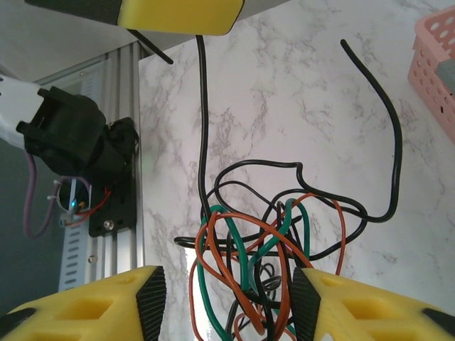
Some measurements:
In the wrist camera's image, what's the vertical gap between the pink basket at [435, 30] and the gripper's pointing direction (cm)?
8.0 up
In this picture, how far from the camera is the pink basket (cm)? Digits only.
30.9
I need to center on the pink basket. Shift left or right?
right
